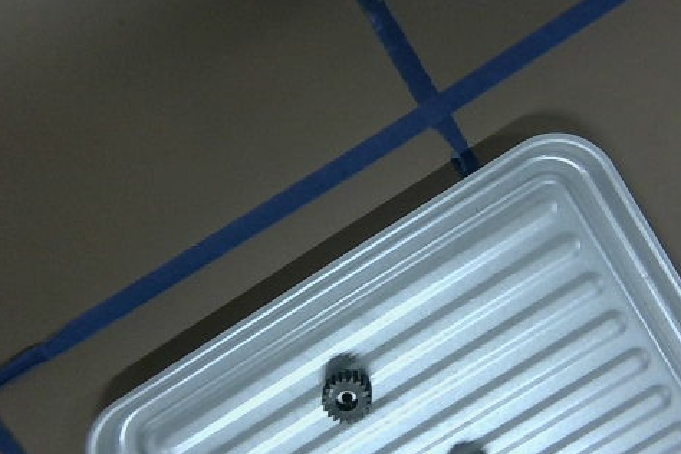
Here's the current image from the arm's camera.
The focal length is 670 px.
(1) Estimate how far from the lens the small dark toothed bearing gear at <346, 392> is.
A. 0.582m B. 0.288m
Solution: B. 0.288m
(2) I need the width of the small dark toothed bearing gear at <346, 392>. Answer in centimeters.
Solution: 2.1cm
